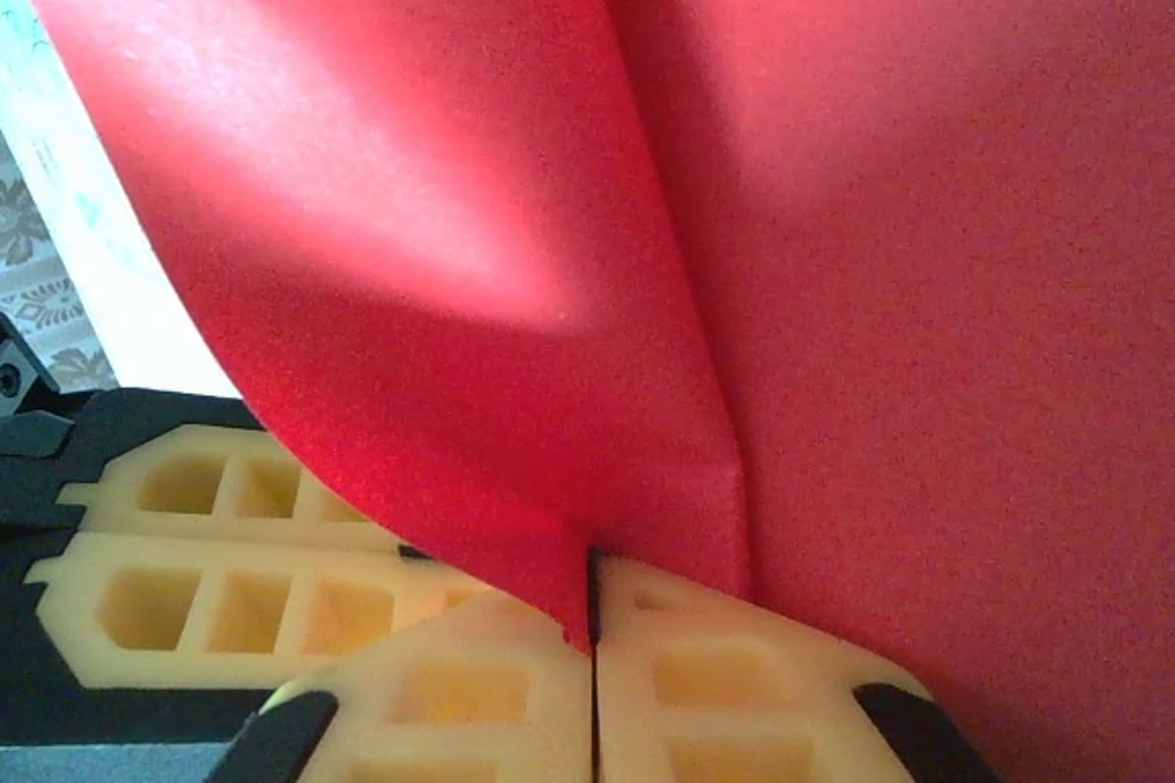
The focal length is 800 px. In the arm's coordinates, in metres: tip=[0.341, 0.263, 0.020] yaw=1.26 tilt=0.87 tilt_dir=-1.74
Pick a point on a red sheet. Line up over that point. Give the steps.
Red sheet: at (925, 39)
Where the gripper would land: (641, 560)
Offset right in the picture ≈ 0.024 m
Offset up in the picture ≈ 0.067 m
Picture right, in the arm's axes = (cos(yaw), sin(yaw)) = (cos(1.26), sin(1.26)) = (0.306, 0.952)
Picture up, in the arm's axes = (-sin(yaw), cos(yaw)) = (-0.952, 0.306)
Move = offset right * picture right + offset up * picture up = 0.024 * (0.306, 0.952) + 0.067 * (-0.952, 0.306) = (-0.056, 0.043) m
Goal = tip + move = (0.341, 0.263) + (-0.056, 0.043) = (0.285, 0.306) m
Distance to move = sqrt((-0.056)^2 + 0.043^2) = 0.071 m
Lined up before the move (within 0.02 m)? 0.071 >= 0.02, so no
